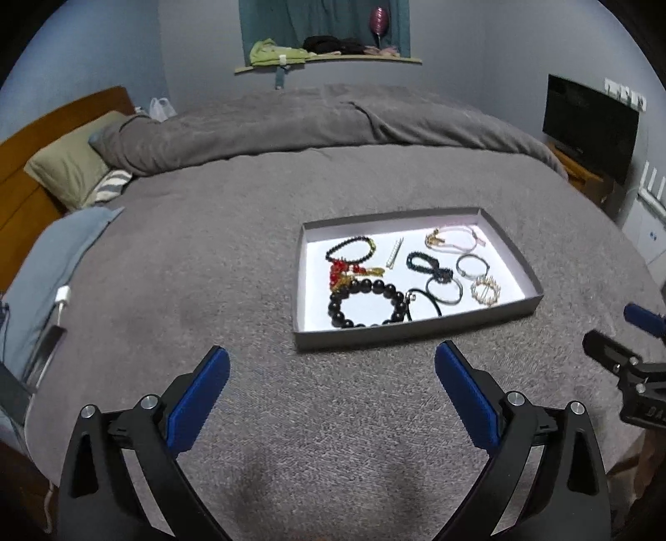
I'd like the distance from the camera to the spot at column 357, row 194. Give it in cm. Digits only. 47.8
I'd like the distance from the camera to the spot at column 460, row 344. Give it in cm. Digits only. 23.7
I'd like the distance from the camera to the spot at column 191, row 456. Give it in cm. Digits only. 16.5
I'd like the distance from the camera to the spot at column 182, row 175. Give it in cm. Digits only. 67.8
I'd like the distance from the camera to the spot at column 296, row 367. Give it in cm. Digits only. 24.1
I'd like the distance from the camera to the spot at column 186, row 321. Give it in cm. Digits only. 29.3
